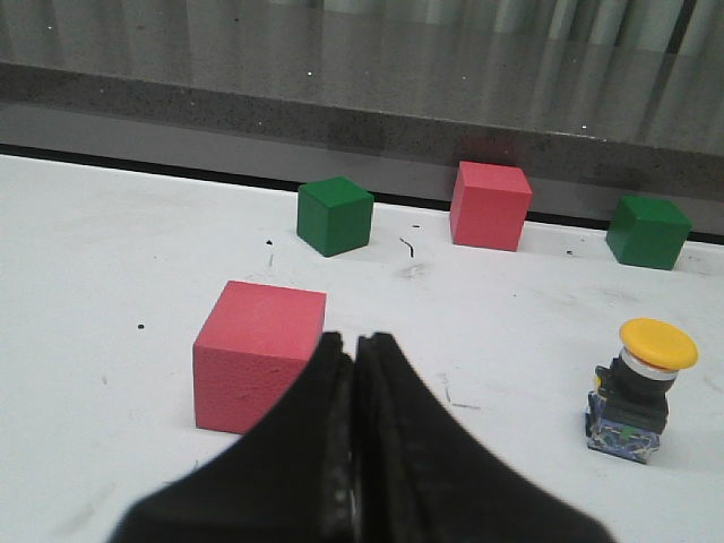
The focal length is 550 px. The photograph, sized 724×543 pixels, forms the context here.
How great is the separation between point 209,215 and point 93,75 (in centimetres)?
18.0

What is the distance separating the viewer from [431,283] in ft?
1.496

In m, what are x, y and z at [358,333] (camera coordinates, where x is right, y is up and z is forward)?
(-0.003, -0.061, 0.391)

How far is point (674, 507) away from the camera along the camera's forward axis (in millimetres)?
292

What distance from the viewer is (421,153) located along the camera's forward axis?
1.807 ft

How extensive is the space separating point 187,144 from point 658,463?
48.6 centimetres

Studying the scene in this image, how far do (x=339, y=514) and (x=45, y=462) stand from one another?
278 mm

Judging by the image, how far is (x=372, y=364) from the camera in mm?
107

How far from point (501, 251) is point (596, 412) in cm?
21.7

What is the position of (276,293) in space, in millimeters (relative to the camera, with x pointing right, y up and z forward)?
(-49, -27, 317)

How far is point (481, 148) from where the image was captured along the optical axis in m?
0.542

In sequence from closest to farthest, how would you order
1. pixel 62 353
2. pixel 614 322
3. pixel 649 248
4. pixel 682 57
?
pixel 62 353 → pixel 614 322 → pixel 649 248 → pixel 682 57

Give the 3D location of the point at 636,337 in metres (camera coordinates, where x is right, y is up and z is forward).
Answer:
(0.143, -0.048, 0.293)

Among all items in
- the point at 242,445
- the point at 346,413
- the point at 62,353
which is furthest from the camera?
the point at 62,353

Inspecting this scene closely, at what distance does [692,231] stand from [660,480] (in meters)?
0.345

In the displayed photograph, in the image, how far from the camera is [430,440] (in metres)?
0.077

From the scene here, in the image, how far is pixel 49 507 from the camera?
257 millimetres

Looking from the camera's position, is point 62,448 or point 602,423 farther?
point 602,423

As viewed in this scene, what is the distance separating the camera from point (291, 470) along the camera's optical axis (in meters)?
0.067

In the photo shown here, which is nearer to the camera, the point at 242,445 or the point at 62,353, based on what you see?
the point at 242,445

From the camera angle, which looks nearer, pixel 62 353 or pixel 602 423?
pixel 602 423

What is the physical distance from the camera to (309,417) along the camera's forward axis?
0.082 m

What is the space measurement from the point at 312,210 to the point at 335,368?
369 mm
